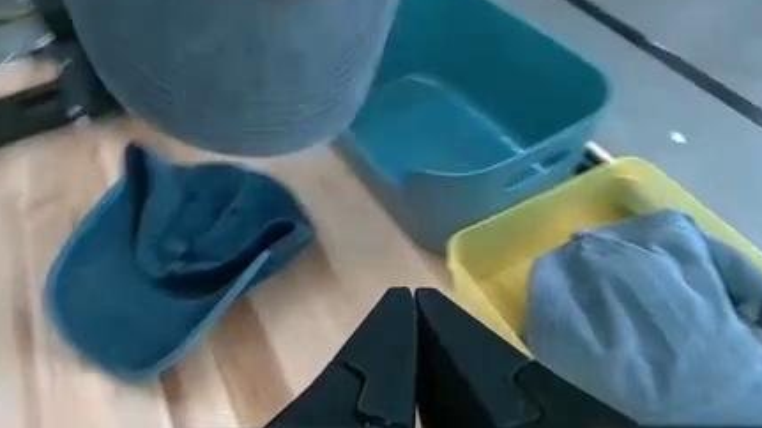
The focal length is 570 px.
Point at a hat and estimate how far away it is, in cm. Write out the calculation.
Position in the image: (191, 229)
Edge pixels: (62, 334), (246, 170)
Apparent span = sqrt((246 - 62)^2 + (334 - 170)^2) = 246 px
Real span: about 20.5 cm
Distance from the camera = focal length * real span / apparent span = 570 * 20.5 / 246 = 47.5 cm
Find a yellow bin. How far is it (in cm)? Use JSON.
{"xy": [624, 190], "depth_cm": 47.4}
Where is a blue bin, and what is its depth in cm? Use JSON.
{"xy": [467, 137], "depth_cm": 58.7}
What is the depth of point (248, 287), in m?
0.48
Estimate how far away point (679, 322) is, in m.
0.35
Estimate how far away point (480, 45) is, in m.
0.57
